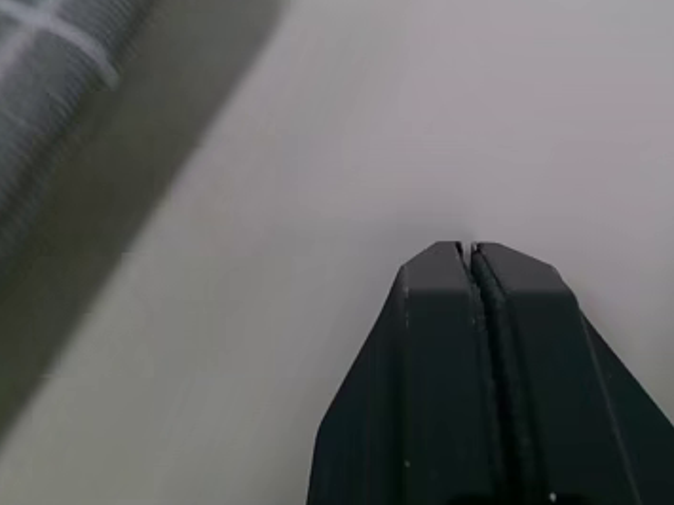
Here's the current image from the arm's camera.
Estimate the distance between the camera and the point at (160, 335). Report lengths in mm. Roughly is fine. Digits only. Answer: 103
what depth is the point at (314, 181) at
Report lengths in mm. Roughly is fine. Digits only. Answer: 113
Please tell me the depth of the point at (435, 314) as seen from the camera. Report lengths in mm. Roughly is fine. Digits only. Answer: 71
